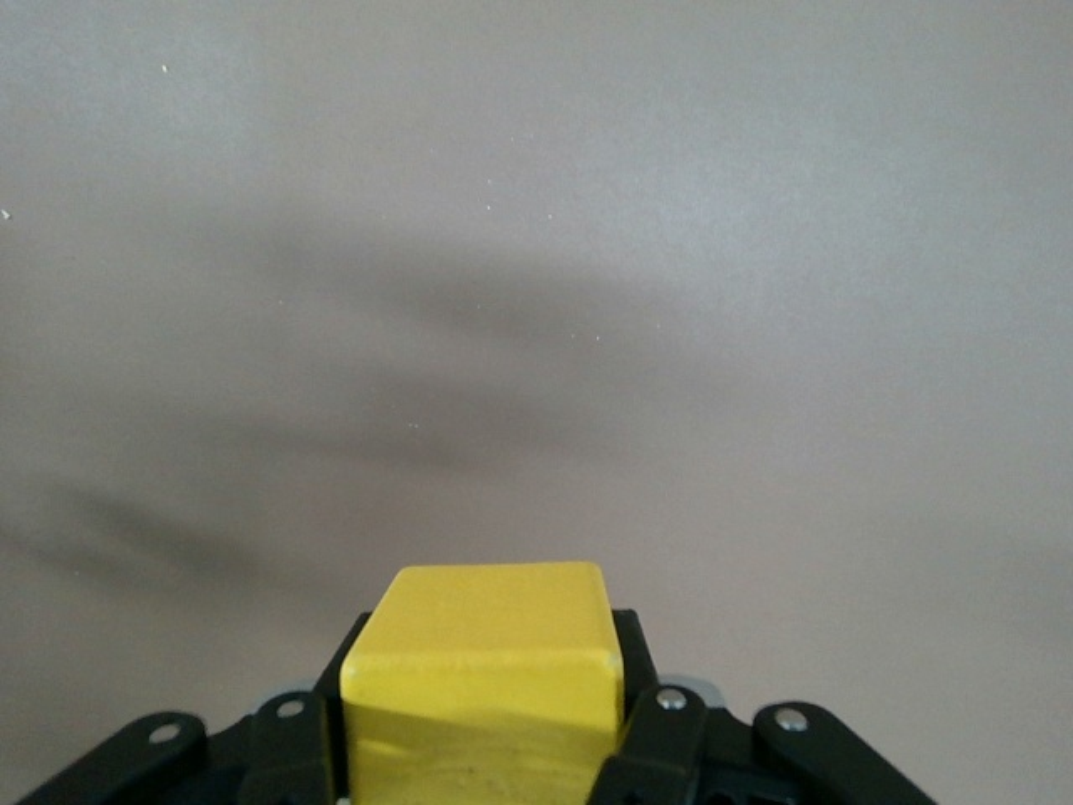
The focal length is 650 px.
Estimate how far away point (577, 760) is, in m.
0.113
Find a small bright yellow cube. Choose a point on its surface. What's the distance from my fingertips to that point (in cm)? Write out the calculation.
Where the fingertips would meet: at (497, 641), depth: about 16.4 cm
Small bright yellow cube: at (482, 675), depth: about 11.3 cm
Forward = object depth - fingertip depth = 11.3 - 16.4 = -5.1 cm
Right of the fingertips: about 0.1 cm
Down from the fingertips: about -1.3 cm
Straight-line distance = sqrt(forward^2 + right^2 + down^2) = sqrt((-5.1)^2 + 0.1^2 + (-1.3)^2) = 5.3 cm
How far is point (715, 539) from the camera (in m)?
0.438
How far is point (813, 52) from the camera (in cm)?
36.0
